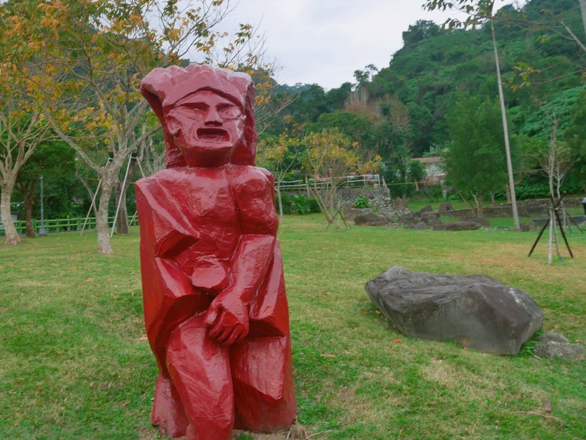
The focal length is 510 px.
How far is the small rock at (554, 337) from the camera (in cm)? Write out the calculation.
Opposite edges: (535, 339), (568, 339)
True size ~ 36.6 cm
Apparent size = 568 - 535 = 33 px
Distance from the camera = focal length * true size / apparent size = 510 * 36.6 / 33 = 565.6 cm
